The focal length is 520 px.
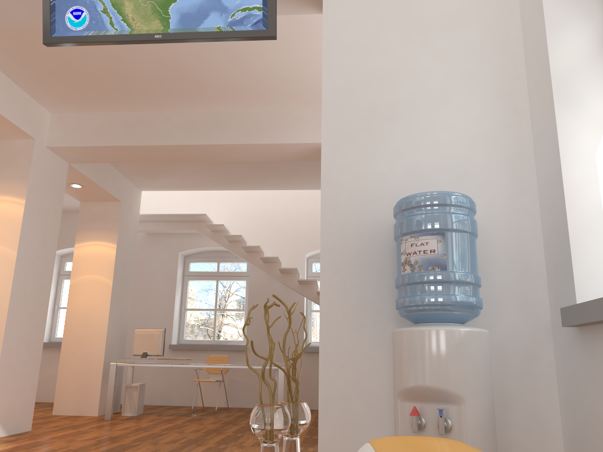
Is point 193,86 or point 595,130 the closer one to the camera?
point 595,130

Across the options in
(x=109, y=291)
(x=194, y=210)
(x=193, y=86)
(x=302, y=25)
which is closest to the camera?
(x=302, y=25)

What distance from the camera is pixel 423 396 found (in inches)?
83.0

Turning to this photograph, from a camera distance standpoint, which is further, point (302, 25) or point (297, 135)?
point (297, 135)

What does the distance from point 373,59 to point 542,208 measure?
1216mm

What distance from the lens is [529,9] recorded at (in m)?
2.82

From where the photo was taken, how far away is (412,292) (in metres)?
2.24

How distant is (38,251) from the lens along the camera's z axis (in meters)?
5.61

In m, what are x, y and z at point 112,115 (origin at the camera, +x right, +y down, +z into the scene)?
(-2.10, -1.22, 5.78)

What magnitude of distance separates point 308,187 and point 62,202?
3.57 meters

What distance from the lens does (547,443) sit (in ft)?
7.84

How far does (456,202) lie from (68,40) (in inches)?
94.7

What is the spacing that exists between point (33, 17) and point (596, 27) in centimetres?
346

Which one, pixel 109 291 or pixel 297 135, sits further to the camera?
pixel 109 291

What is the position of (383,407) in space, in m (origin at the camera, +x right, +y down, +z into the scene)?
(0.39, 0.86, 2.49)

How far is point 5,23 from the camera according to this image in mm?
3636

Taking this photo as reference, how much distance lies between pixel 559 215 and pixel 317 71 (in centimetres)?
303

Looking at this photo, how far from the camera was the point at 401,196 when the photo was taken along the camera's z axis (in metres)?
2.74

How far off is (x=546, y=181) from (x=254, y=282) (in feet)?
23.0

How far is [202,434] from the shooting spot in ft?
18.0

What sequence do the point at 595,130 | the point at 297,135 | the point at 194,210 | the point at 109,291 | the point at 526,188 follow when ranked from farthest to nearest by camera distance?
1. the point at 194,210
2. the point at 109,291
3. the point at 297,135
4. the point at 526,188
5. the point at 595,130

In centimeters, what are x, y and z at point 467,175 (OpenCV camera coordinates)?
(87, -26, 274)

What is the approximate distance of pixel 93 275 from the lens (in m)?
7.45
